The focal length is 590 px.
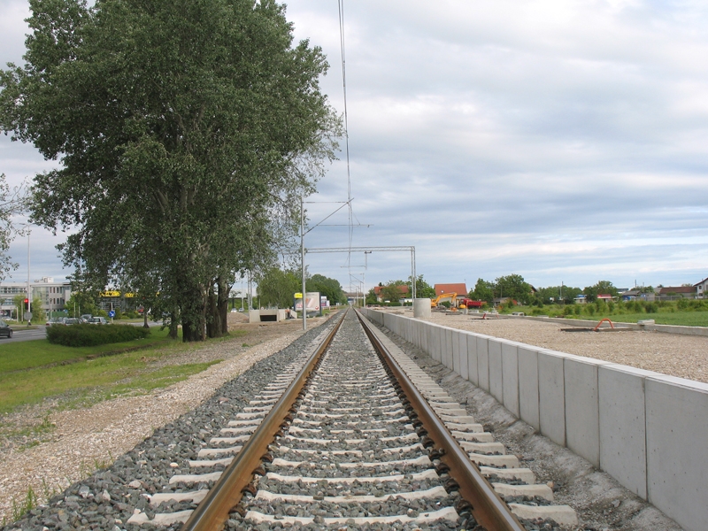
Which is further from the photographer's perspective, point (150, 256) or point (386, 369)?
point (150, 256)

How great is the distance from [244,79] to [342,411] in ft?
67.8

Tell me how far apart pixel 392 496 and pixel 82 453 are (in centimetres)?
423

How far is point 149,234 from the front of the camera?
25.1m

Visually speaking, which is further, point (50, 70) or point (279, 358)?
point (50, 70)

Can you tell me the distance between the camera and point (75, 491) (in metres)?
5.07

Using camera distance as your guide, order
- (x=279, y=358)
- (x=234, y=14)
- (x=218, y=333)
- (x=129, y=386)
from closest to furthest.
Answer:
(x=129, y=386) < (x=279, y=358) < (x=234, y=14) < (x=218, y=333)

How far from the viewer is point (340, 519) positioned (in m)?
4.34

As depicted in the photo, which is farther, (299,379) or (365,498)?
(299,379)

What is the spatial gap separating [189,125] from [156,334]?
22.8 metres

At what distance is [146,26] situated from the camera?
74.7 ft

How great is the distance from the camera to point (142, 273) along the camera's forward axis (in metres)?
26.6

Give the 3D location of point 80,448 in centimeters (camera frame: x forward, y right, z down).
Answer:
(730, -337, 225)

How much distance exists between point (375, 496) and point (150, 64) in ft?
72.1

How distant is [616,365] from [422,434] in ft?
7.78

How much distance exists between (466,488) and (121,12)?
23872mm

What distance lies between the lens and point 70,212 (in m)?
26.3

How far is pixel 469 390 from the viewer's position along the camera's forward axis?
35.1 ft

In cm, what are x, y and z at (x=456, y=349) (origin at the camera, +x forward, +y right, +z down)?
(1305, 225, 184)

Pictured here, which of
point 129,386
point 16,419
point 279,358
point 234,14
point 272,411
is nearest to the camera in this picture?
point 272,411

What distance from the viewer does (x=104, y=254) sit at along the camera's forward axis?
87.2 ft

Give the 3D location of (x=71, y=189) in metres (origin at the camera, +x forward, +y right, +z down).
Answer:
(24.23, -11.55, -3.09)

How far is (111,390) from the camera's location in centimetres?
1302
